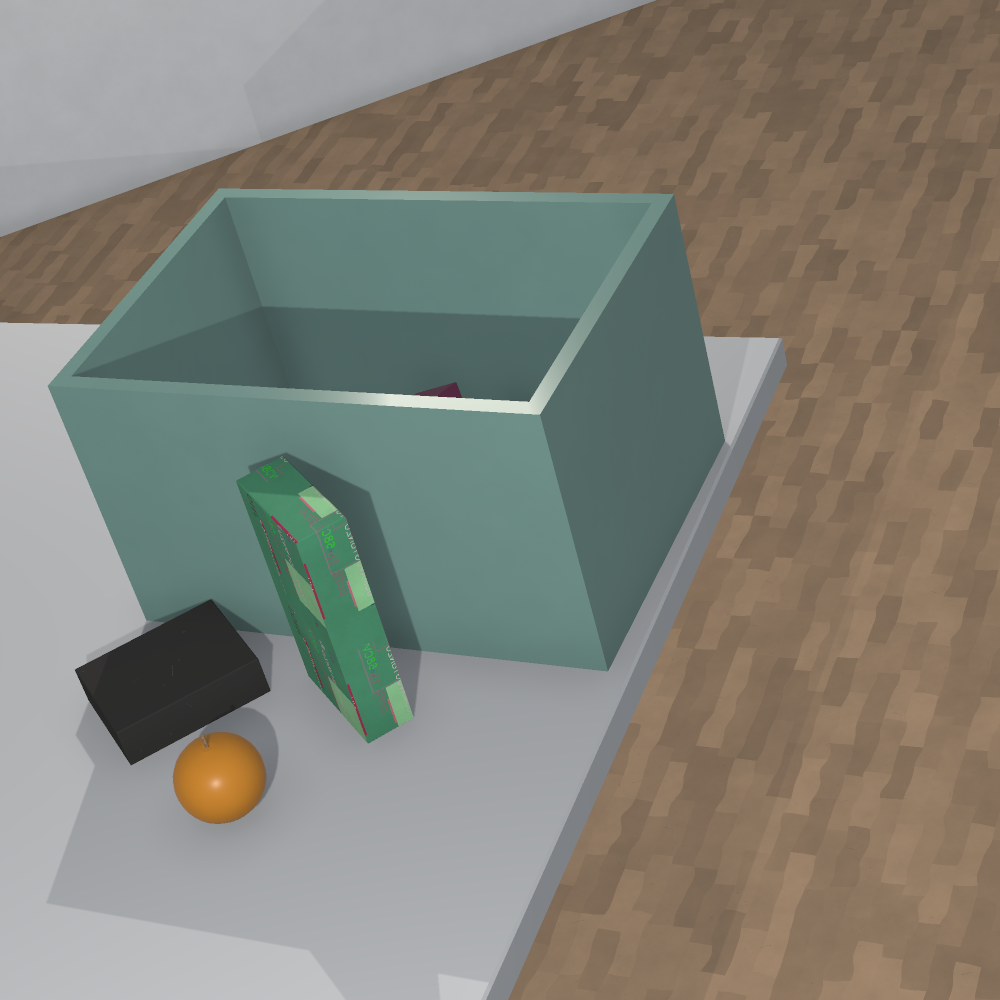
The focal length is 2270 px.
How far off is the box at (326,597) from whoever took this picture? Roughly is fine. Don't use digits.
one hundred forty-eight centimetres
Could you figure out which of the spot at pixel (395,239) and the spot at pixel (680,858) is farther away?
the spot at pixel (680,858)
Is the camera more than 300 centimetres away from the spot at pixel (631,245)? Write 1 for yes and 0 for no.
0
The spot at pixel (631,245) and the box at (326,597): distance? Roughly is fine. Don't use digits.
thirty-two centimetres
